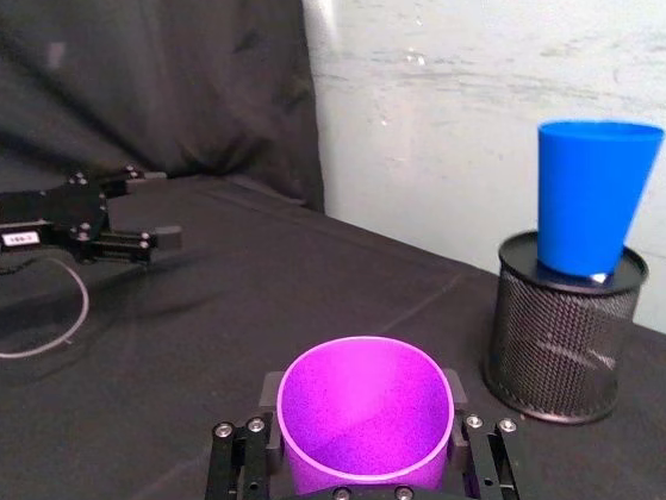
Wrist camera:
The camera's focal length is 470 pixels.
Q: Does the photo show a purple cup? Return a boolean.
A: true
